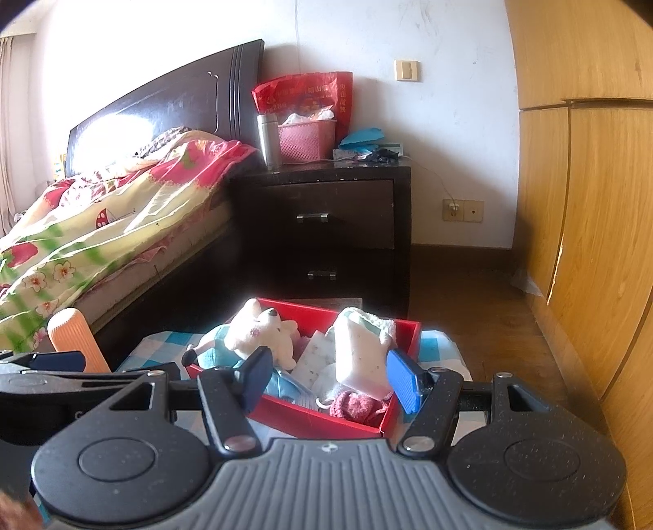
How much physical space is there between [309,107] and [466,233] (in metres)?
0.806

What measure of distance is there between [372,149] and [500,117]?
0.550m

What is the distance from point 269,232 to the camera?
92.1cm

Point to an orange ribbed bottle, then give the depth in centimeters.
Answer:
(78, 338), 27.1 centimeters

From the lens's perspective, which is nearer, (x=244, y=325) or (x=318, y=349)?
(x=244, y=325)

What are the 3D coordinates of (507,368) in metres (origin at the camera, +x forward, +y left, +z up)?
(0.717, -0.498, -0.234)

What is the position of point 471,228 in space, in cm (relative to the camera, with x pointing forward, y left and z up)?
(114.4, -58.9, 22.8)

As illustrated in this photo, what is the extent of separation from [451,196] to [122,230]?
44.45 inches

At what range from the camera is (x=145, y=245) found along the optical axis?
579mm

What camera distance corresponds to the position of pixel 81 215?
0.617 m

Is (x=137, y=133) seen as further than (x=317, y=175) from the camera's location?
Yes

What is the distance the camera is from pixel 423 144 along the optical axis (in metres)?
1.042

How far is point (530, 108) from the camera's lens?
0.742 metres

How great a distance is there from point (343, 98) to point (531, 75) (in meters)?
0.699

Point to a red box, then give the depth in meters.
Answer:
(318, 422), 0.298 meters

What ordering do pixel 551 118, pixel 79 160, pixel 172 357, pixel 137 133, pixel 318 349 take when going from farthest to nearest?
pixel 79 160 > pixel 137 133 > pixel 551 118 > pixel 172 357 > pixel 318 349

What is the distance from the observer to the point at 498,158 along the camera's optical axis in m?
0.977

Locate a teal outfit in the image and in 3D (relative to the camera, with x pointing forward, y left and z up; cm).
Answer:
[219,348], at (36.0, 13.6, -8.1)

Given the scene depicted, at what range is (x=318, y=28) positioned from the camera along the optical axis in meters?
0.901

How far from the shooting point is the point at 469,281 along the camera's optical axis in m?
1.140
